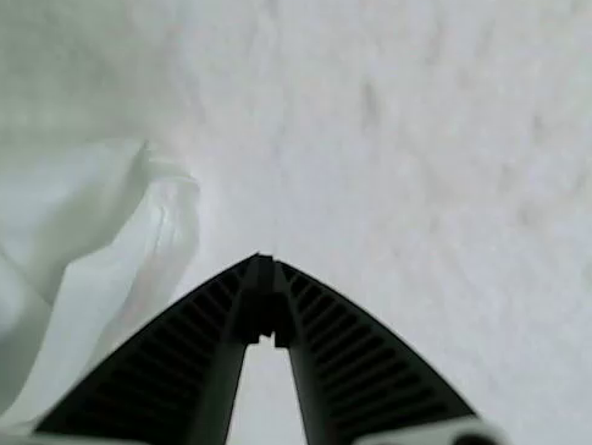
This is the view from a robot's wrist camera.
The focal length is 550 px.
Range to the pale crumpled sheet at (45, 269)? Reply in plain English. The pale crumpled sheet at (45, 269) sits about 17.9 cm away.
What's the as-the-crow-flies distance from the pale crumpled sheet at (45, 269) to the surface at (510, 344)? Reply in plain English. Approximately 16.1 cm.
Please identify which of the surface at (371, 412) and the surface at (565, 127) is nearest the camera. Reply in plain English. Going with the surface at (371, 412).
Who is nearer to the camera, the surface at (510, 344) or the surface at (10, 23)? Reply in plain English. the surface at (10, 23)
